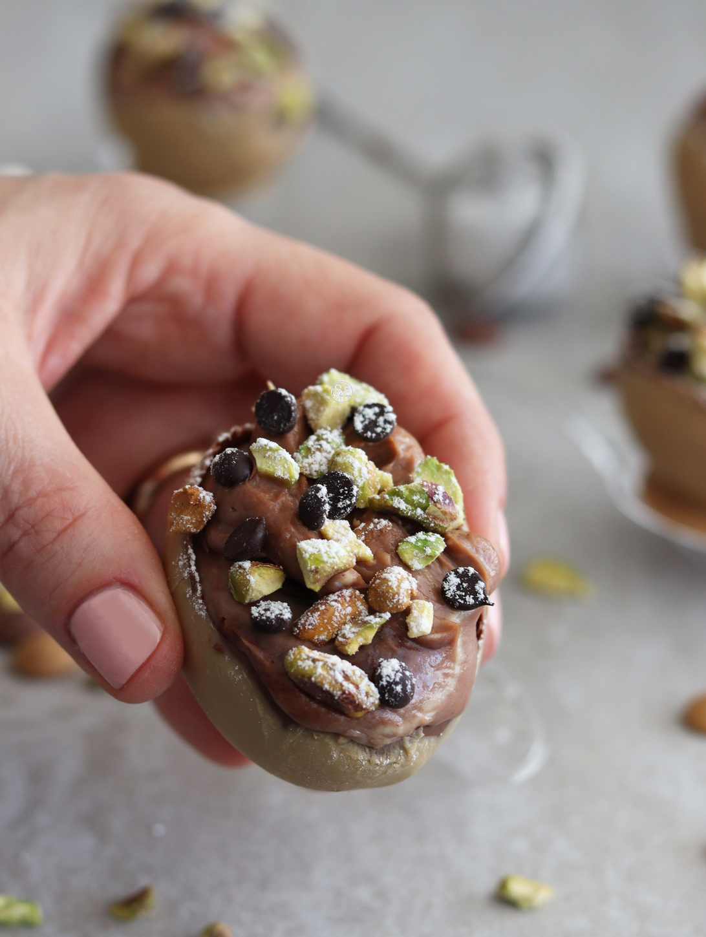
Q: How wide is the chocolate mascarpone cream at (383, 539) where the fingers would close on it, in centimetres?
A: Something like 4.8cm.
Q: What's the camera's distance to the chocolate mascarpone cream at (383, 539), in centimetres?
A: Roughly 20.9cm from the viewpoint.
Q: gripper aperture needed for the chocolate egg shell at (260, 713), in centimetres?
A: I'd estimate 4.3cm.
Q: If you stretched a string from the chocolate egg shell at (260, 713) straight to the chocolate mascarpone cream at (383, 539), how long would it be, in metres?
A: Close to 0.029m.
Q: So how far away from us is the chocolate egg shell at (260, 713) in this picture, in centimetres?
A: Approximately 20.3cm.
